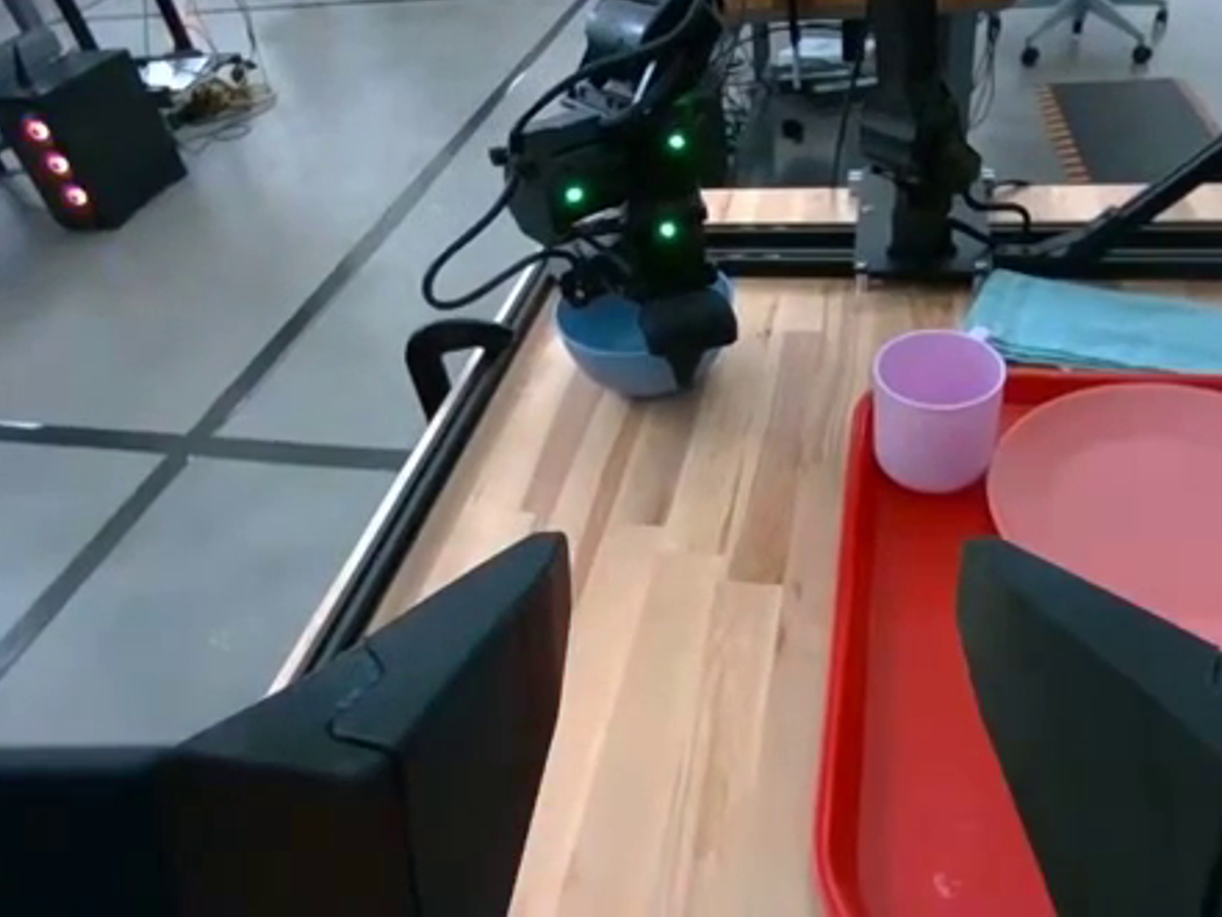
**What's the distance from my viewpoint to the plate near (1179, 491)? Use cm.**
62.6 centimeters

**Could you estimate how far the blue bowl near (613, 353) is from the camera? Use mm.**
699 millimeters

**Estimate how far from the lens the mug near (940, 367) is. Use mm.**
640 millimeters

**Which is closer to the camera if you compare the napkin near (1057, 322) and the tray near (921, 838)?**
The tray

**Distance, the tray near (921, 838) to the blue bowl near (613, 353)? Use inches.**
15.8 inches

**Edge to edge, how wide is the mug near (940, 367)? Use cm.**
8.2 centimeters

